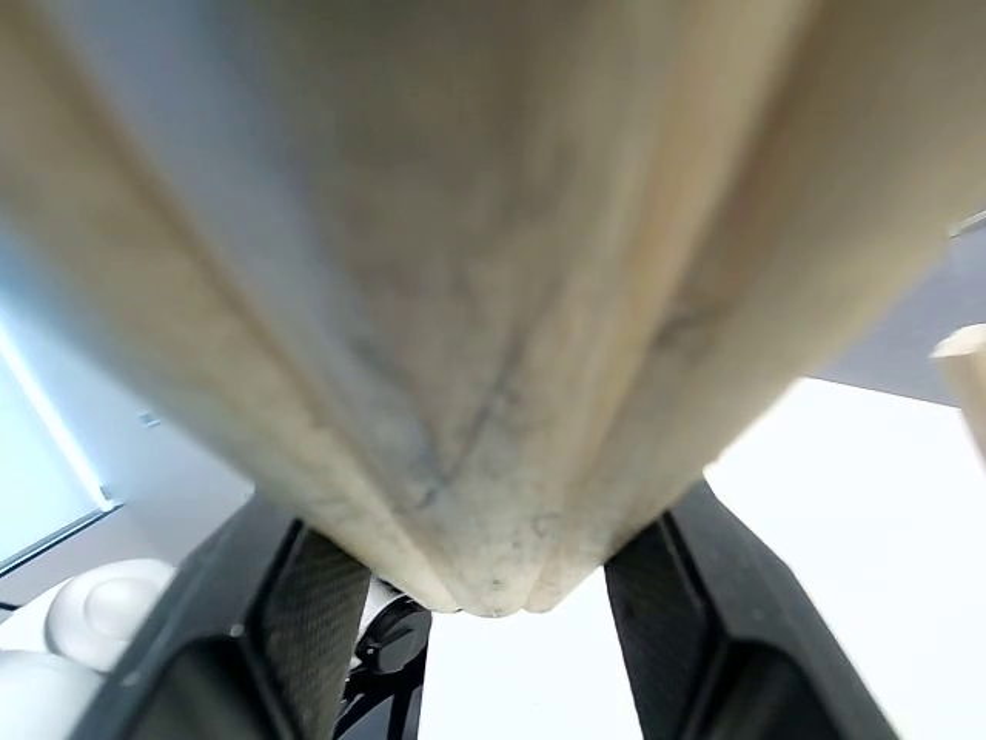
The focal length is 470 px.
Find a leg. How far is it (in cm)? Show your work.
Position in the image: (464, 279)
Edges: (82, 308), (882, 308)
Size in pixels = 882 − 82 = 800 px
Real size ≈ 7.3 cm
Depth = focal length × real size ÷ size in pixels = 470 × 7.3 ÷ 800 = 4.3 cm
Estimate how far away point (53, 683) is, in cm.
21.1
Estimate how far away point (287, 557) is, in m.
0.061
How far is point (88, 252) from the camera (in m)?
0.038
